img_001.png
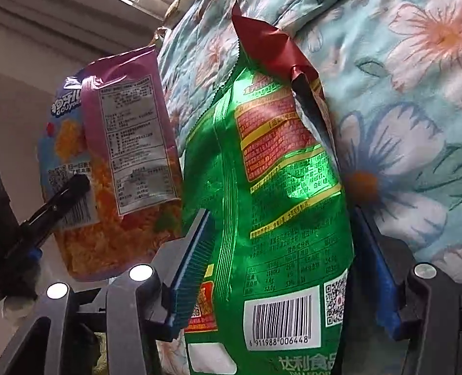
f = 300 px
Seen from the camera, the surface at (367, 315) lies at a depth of 104 mm.
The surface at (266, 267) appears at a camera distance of 135 mm.
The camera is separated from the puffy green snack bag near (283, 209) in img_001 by 133 mm.
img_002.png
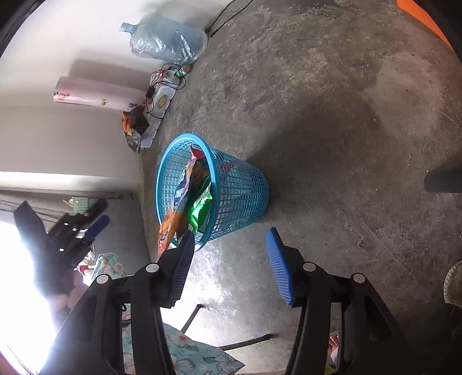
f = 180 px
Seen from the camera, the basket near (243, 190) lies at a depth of 348 mm.
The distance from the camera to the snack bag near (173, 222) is 292 mm.
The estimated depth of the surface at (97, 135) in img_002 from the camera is 1047 mm.
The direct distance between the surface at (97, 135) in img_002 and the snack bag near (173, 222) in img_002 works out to 1281 mm.
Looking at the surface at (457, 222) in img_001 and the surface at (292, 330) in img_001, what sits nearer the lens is the surface at (457, 222) in img_001.
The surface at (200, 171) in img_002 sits 320 mm from the camera.
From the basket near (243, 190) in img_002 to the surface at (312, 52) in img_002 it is 427 mm.
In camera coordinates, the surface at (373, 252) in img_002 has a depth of 248 mm.
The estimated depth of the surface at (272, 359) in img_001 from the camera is 118 mm.
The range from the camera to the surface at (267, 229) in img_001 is 140 mm.
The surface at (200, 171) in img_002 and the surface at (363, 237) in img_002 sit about 347 mm from each other.
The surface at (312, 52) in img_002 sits 335 mm from the camera.
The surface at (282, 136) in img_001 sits 141 mm from the camera.
